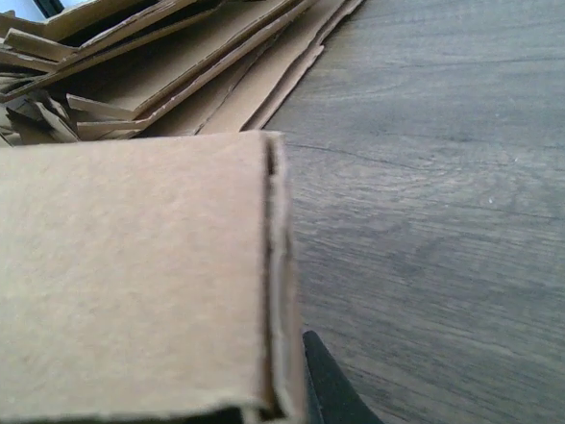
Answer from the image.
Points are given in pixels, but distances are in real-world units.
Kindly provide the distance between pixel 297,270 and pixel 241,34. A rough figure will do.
8 inches
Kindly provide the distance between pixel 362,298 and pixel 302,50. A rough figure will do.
8 inches
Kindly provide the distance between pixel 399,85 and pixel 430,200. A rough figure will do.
4 inches
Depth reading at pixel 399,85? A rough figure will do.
9 inches
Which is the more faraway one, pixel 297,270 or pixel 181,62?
pixel 181,62
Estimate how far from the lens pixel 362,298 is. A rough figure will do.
6 inches
